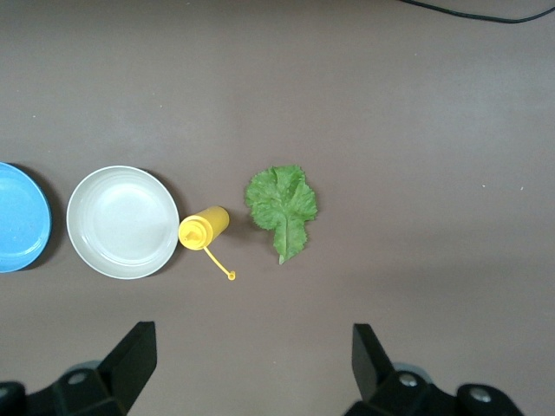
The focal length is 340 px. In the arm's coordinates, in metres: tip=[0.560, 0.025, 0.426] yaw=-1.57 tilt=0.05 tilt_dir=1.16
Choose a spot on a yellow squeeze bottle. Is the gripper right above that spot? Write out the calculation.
Yellow squeeze bottle: at (199, 229)
Going straight down, the gripper lands at: (281, 221)
Gap right in the picture: about -0.104 m
Gap up in the picture: about 0.008 m, after correcting for the viewing angle (in raw pixels, the point is below the landing spot)
Picture right, in the arm's axes = (cos(yaw), sin(yaw)) = (cos(-1.57), sin(-1.57)) = (0.001, -1.000)
Picture up, in the arm's axes = (-sin(yaw), cos(yaw)) = (1.000, 0.001)
Move = gap right * picture right + gap up * picture up = -0.104 * (0.001, -1.000) + 0.008 * (1.000, 0.001) = (0.008, 0.104) m
New position = tip + move = (0.560, 0.025) + (0.008, 0.104) = (0.568, 0.129) m
Distance to move = sqrt(0.008^2 + 0.104^2) = 0.104 m
Lined up (within 0.02 m)? 0.104 >= 0.02, so no
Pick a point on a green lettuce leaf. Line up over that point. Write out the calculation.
Green lettuce leaf: at (280, 199)
Going straight down, the gripper lands at: (281, 221)
Gap right in the picture: about -0.002 m
Gap up in the picture: about 0.036 m
Picture right, in the arm's axes = (cos(yaw), sin(yaw)) = (cos(-1.57), sin(-1.57)) = (0.001, -1.000)
Picture up, in the arm's axes = (-sin(yaw), cos(yaw)) = (1.000, 0.001)
Move = gap right * picture right + gap up * picture up = -0.002 * (0.001, -1.000) + 0.036 * (1.000, 0.001) = (0.036, 0.002) m
New position = tip + move = (0.560, 0.025) + (0.036, 0.002) = (0.596, 0.027) m
Distance to move = sqrt(0.036^2 + 0.002^2) = 0.036 m
Lined up before the move (within 0.02 m)? 0.036 >= 0.02, so no
